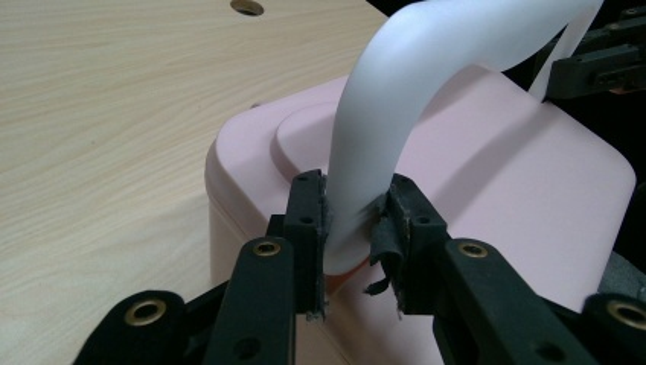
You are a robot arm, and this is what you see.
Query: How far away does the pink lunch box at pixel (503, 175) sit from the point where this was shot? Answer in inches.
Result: 7 inches.
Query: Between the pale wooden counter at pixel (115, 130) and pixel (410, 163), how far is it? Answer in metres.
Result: 0.27 metres.
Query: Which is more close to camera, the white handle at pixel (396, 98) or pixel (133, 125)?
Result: The white handle at pixel (396, 98).
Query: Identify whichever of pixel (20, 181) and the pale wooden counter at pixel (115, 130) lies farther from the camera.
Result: The pale wooden counter at pixel (115, 130).
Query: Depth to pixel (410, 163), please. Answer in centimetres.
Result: 17 centimetres.
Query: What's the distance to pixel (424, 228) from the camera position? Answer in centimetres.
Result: 8 centimetres.
